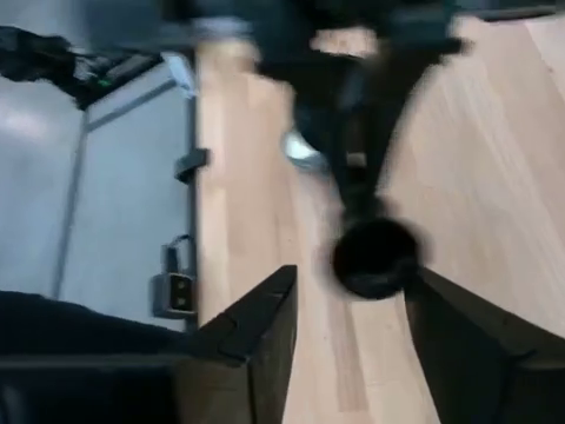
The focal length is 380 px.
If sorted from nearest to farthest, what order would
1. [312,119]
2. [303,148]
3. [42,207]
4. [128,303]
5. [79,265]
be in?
[312,119] < [303,148] < [128,303] < [79,265] < [42,207]

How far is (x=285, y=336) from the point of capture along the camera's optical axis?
0.278ft

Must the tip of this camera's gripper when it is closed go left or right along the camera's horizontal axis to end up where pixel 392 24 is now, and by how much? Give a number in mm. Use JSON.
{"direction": "right", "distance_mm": 18}

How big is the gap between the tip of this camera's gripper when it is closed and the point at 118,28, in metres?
0.104

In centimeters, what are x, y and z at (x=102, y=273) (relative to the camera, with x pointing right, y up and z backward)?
(-89.5, -31.1, -198.3)

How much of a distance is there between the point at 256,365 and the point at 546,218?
326 mm

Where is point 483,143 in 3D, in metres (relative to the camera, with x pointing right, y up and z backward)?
(0.190, 0.065, -0.346)

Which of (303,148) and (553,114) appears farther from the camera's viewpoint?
(303,148)

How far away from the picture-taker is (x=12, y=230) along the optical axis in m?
2.611

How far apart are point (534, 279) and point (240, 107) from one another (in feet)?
1.353

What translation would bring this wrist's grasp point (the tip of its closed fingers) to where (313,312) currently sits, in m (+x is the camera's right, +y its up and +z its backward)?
(0.012, -0.081, -0.272)

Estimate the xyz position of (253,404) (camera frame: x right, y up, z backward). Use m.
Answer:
(-0.004, -0.031, -0.061)

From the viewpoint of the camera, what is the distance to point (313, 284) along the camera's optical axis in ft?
1.280

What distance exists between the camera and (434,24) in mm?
126

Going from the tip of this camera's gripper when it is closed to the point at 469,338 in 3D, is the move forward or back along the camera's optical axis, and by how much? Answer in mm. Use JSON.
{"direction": "back", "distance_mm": 40}

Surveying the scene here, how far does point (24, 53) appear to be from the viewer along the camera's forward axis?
2.026 feet

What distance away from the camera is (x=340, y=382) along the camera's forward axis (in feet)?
1.127

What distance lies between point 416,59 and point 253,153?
1.258 ft

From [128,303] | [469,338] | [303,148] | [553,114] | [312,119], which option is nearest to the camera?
[469,338]

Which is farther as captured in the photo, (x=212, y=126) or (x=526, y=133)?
(x=212, y=126)

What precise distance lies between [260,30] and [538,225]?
28.9cm

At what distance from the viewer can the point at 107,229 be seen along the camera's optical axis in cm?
210.1

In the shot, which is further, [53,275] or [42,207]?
[42,207]

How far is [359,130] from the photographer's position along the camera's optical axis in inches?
5.59

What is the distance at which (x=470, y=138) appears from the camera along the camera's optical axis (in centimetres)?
35.4

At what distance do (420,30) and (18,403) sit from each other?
137 millimetres

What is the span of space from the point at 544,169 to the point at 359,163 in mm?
256
